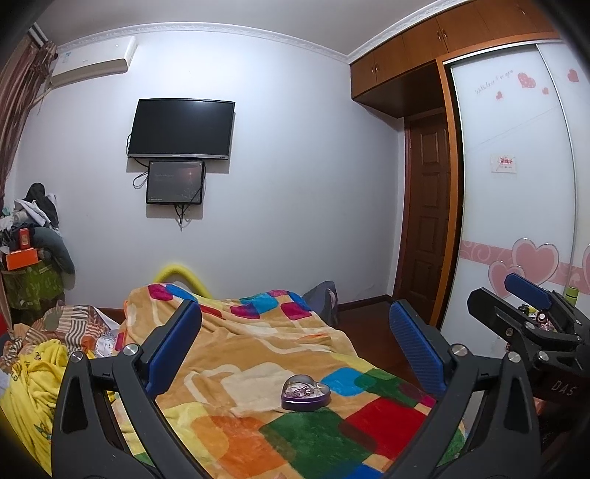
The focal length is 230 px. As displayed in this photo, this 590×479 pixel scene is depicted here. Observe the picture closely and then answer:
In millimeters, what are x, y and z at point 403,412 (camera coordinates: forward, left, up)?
(313, -215, -350)

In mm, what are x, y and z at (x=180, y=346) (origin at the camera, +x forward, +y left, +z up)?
(90, 55, -53)

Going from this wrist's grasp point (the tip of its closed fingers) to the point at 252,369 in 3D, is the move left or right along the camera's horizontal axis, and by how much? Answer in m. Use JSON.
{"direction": "left", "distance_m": 0.104}

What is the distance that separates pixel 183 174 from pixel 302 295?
1.327m

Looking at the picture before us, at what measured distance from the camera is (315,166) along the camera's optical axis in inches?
69.58

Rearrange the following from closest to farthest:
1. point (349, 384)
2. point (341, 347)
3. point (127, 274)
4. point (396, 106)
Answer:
point (349, 384) → point (341, 347) → point (127, 274) → point (396, 106)

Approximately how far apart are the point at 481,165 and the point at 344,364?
1.190 meters

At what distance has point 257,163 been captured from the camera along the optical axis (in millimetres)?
1578

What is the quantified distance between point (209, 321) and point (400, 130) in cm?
245.8

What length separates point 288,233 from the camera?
1750 mm

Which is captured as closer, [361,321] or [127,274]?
[127,274]

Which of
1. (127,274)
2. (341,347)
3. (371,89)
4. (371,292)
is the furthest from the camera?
(371,292)

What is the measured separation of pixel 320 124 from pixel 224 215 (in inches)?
42.69

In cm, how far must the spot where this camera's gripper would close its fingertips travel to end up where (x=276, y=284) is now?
167.8

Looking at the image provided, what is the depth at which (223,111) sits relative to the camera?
134.5 cm

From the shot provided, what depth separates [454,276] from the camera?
1063 mm

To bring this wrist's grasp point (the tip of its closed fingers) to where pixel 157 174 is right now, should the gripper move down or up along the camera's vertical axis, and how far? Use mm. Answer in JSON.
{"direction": "up", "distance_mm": 447}

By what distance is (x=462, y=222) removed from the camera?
40.22 inches

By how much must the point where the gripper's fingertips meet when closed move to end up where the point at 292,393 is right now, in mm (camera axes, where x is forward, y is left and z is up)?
(251, 6, -282)

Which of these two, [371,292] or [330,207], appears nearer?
[330,207]

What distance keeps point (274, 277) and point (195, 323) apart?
1.671m

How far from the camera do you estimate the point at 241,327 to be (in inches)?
30.43

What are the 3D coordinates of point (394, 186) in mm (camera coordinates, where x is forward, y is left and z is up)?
(2169, -1026, 530)

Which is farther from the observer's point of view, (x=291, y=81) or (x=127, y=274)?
(x=291, y=81)

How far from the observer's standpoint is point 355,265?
2081 millimetres

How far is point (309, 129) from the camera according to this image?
1.699 metres

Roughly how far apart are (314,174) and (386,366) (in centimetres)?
153.2
